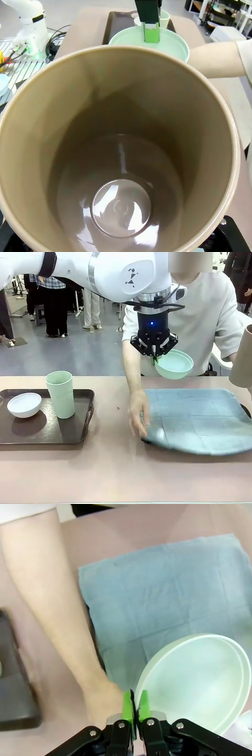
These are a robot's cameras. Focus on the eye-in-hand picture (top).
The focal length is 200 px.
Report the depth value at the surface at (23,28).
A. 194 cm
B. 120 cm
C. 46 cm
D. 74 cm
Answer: D. 74 cm
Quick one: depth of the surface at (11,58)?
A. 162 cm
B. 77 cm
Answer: B. 77 cm
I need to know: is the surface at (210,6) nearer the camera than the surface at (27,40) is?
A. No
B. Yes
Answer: A. No
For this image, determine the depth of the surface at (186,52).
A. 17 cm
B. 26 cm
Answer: B. 26 cm
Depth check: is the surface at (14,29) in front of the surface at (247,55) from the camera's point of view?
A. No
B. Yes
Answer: A. No
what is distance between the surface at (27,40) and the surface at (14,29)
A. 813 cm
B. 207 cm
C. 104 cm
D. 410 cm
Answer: B. 207 cm
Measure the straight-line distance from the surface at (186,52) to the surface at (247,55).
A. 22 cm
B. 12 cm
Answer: A. 22 cm
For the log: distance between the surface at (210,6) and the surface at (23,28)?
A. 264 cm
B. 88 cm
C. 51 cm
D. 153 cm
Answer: A. 264 cm
